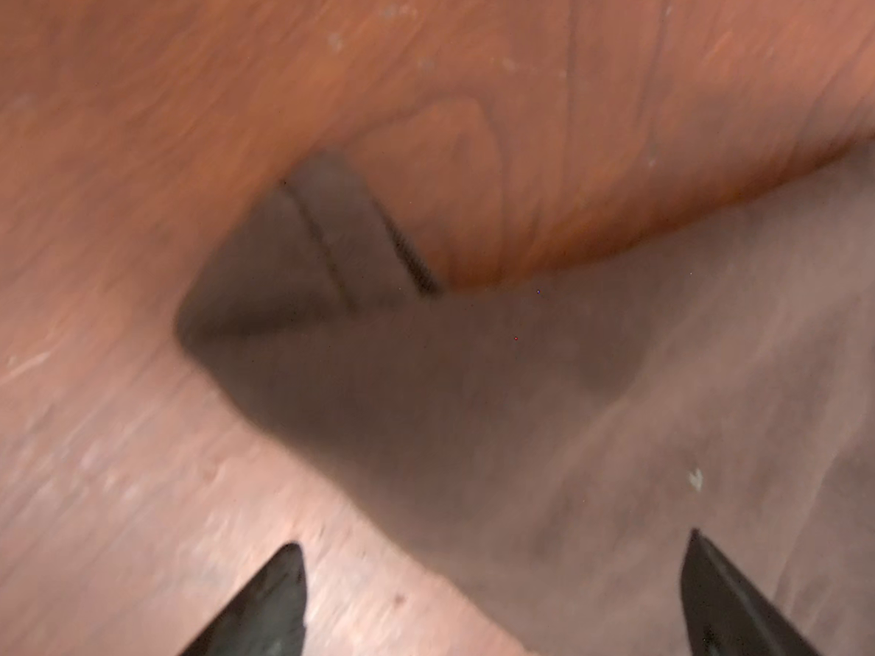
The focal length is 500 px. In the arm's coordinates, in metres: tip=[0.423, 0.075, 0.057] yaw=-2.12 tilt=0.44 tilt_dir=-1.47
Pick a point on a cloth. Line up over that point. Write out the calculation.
Cloth: pixel (767, 381)
Going straight down, the gripper lands at: (434, 446)
Offset right in the picture ≈ 0.111 m
Offset up in the picture ≈ 0.005 m
Picture right, in the arm's axes = (cos(yaw), sin(yaw)) = (cos(-2.12), sin(-2.12)) = (-0.522, -0.853)
Picture up, in the arm's axes = (-sin(yaw), cos(yaw)) = (0.853, -0.522)
Move = offset right * picture right + offset up * picture up = 0.111 * (-0.522, -0.853) + 0.005 * (0.853, -0.522) = (-0.054, -0.097) m
New position = tip + move = (0.423, 0.075) + (-0.054, -0.097) = (0.369, -0.022) m
Distance to move = sqrt((-0.054)^2 + (-0.097)^2) = 0.111 m
Already lined up (within 0.02 m)? 0.111 >= 0.02, so no
